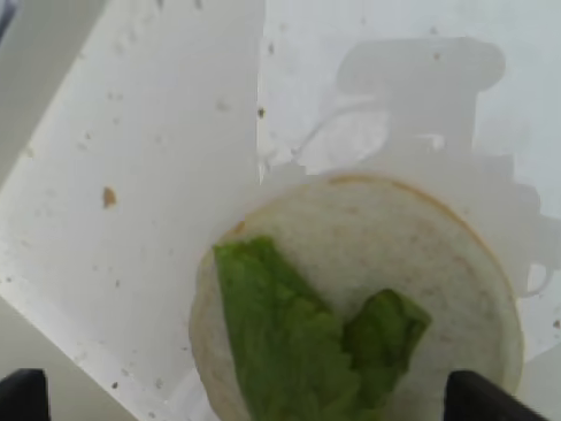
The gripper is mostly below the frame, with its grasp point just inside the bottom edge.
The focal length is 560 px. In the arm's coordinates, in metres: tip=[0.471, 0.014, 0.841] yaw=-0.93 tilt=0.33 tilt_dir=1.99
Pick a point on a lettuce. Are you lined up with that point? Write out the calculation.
Lettuce: at (302, 381)
Spot straight below the gripper: (274, 367)
Error right in the image ≈ 0.007 m
Error up in the image ≈ -0.003 m
Image right, in the arm's axes = (cos(yaw), sin(yaw)) = (cos(-0.93), sin(-0.93)) = (0.598, -0.802)
Image up, in the arm's axes = (-sin(yaw), cos(yaw)) = (0.802, 0.598)
Move = error right · image right + error up · image up = 0.007 · (0.598, -0.802) + (-0.003) · (0.802, 0.598) = (0.002, -0.007) m
Goal = tip + move = (0.471, 0.014) + (0.002, -0.007) = (0.473, 0.007) m
Length of the move = √(0.002² + (-0.007)²) = 0.007 m
Lined up (within 0.02 m)? 0.007 < 0.02, so yes
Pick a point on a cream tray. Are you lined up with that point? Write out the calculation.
Cream tray: at (107, 286)
Spot straight below the gripper: (274, 367)
Error right in the image ≈ -0.070 m
Error up in the image ≈ 0.000 m
Image right, in the arm's axes = (cos(yaw), sin(yaw)) = (cos(-0.93), sin(-0.93)) = (0.598, -0.802)
Image up, in the arm's axes = (-sin(yaw), cos(yaw)) = (0.802, 0.598)
Move = error right · image right + error up · image up = -0.070 · (0.598, -0.802) + 0.000 · (0.802, 0.598) = (-0.042, 0.056) m
Goal = tip + move = (0.471, 0.014) + (-0.042, 0.056) = (0.429, 0.070) m
Length of the move = √((-0.042)² + 0.056²) = 0.070 m
Lined up (within 0.02 m)? 0.070 ≥ 0.02, so no
